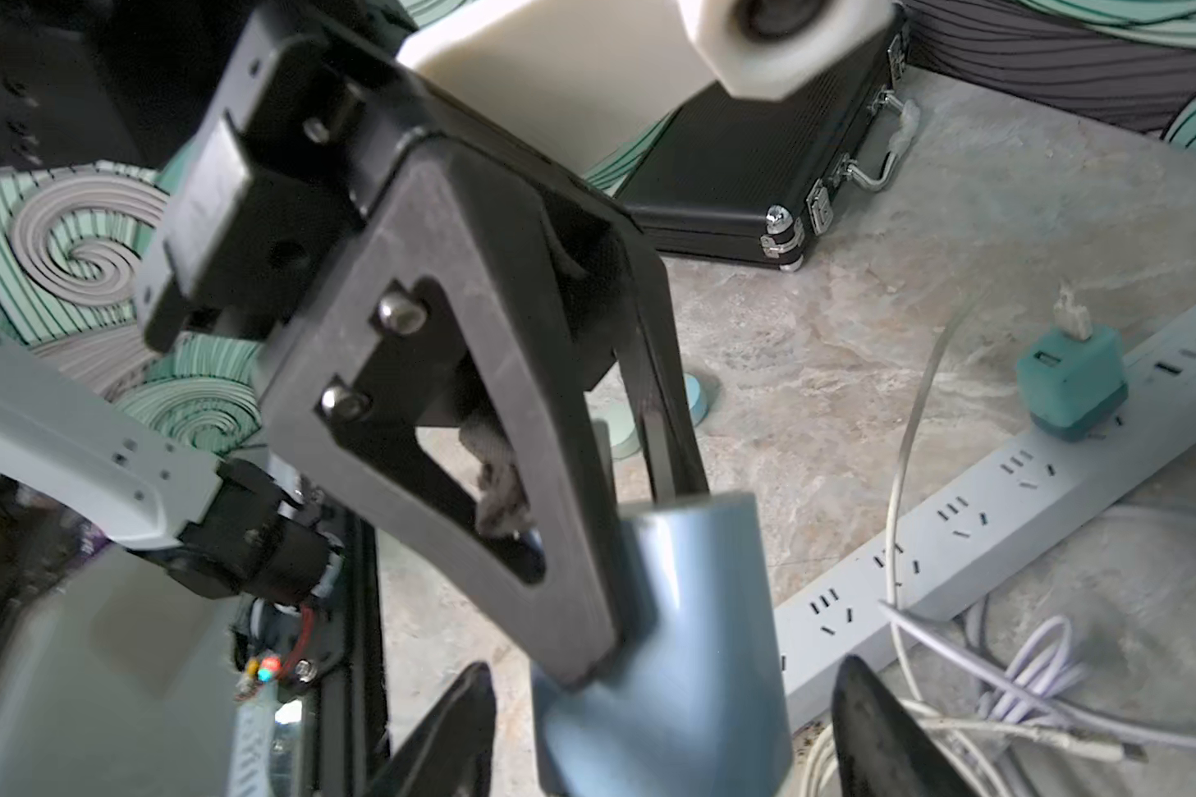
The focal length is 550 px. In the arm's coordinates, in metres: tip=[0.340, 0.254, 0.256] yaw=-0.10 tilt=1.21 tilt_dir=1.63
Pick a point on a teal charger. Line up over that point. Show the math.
Teal charger: at (1071, 373)
Going straight down, the gripper lands at: (653, 689)
Offset right in the picture ~ 0.150 m
Offset up in the picture ~ 0.157 m
Picture right, in the arm's axes = (cos(yaw), sin(yaw)) = (cos(-0.10), sin(-0.10)) = (0.995, -0.100)
Picture up, in the arm's axes = (-sin(yaw), cos(yaw)) = (0.100, 0.995)
Move = offset right * picture right + offset up * picture up = 0.150 * (0.995, -0.100) + 0.157 * (0.100, 0.995) = (0.165, 0.141) m
Goal = tip + move = (0.340, 0.254) + (0.165, 0.141) = (0.505, 0.395) m
Length of the move = sqrt(0.165**2 + 0.141**2) = 0.217 m
Lined up before moving (within 0.02 m)? 0.217 >= 0.02, so no
